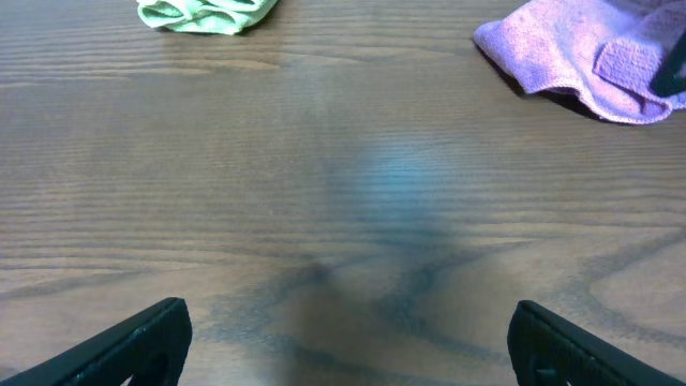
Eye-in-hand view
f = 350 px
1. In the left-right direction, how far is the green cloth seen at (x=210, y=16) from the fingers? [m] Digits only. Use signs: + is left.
+0.124
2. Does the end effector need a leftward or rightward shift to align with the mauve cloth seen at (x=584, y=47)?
right
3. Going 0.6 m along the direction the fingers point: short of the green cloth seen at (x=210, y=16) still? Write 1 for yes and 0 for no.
0
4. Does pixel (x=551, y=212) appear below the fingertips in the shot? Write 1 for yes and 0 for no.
0
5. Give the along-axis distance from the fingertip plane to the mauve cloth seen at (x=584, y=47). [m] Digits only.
0.255
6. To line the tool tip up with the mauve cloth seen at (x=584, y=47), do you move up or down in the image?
up
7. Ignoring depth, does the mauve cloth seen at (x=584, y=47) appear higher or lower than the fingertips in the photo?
higher
